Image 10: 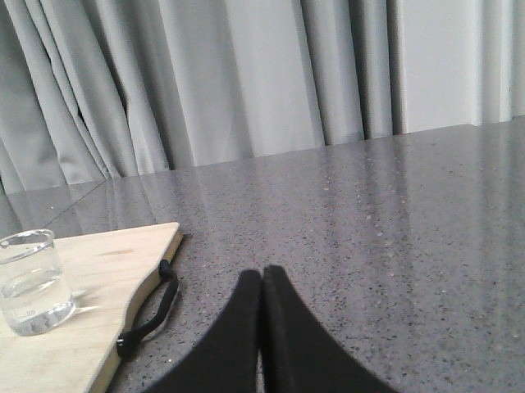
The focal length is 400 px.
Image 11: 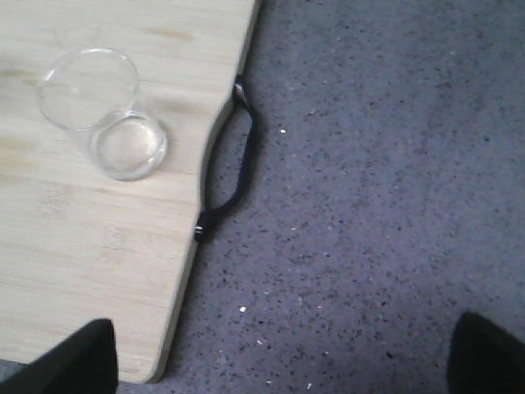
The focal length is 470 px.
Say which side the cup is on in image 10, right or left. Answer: left
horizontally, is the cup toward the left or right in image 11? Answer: left
